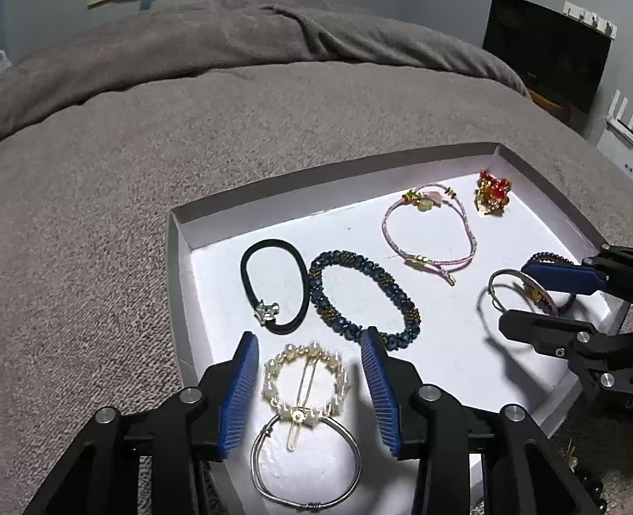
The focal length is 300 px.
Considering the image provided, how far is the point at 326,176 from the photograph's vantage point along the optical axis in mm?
191

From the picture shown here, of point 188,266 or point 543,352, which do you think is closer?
point 543,352

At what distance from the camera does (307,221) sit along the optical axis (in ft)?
0.65

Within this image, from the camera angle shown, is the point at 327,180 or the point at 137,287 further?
the point at 327,180

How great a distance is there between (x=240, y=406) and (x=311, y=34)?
0.63 metres

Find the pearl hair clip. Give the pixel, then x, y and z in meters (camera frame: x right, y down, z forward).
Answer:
(307,380), at (-0.004, 0.058, 0.131)

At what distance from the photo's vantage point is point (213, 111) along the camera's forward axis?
1.071 ft

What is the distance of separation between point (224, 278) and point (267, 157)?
0.433 ft

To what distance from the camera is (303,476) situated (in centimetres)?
10.1

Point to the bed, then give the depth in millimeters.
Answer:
(70, 197), 209 millimeters

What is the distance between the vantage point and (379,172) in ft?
0.68

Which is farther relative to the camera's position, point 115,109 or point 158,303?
point 115,109

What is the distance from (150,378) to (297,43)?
2.006ft

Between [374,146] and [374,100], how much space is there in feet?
0.49

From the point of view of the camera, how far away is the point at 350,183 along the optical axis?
201mm

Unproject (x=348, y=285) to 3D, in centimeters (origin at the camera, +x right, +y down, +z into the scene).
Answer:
(1.8, 1.6, 16.8)

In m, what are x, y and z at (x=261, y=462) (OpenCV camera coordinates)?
(-0.023, 0.087, 0.103)

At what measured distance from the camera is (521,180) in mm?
229

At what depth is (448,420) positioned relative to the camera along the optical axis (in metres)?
0.06
